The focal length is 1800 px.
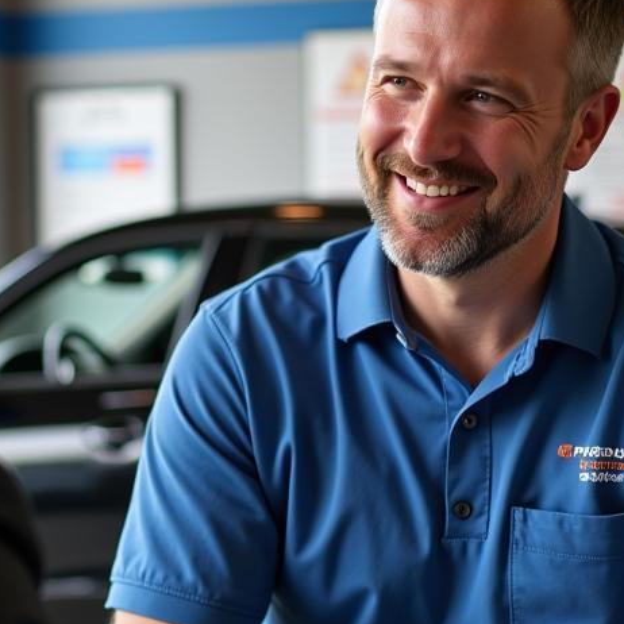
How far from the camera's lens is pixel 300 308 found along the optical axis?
1.92 m

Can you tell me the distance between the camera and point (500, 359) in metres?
1.85

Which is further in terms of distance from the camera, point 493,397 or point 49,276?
point 49,276

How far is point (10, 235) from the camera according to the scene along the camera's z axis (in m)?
8.37

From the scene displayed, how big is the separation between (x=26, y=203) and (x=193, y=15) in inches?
46.9

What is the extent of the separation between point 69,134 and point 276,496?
261 inches

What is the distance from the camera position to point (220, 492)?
5.89 ft

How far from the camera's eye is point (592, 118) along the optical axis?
2.05 metres

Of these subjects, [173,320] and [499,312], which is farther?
[173,320]

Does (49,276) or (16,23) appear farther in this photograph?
(16,23)

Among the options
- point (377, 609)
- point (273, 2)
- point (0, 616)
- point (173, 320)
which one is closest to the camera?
point (0, 616)

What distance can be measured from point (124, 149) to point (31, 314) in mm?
3011

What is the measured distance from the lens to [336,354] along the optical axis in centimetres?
186

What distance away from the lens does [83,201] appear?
829 cm

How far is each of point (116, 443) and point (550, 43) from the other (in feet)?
8.93

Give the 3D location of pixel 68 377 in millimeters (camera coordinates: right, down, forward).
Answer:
(-624, 167, 4591)

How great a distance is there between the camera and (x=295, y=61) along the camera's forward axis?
7.91m

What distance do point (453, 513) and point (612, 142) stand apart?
5.93 m

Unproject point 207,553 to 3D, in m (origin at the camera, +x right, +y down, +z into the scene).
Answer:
(-0.10, 0.24, 1.76)

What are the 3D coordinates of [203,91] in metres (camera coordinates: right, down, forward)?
(-0.48, -0.98, 8.05)

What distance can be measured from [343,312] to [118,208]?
6.44 m

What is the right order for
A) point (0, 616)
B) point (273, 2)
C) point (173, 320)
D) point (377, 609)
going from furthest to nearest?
point (273, 2), point (173, 320), point (377, 609), point (0, 616)

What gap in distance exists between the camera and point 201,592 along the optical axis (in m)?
1.74
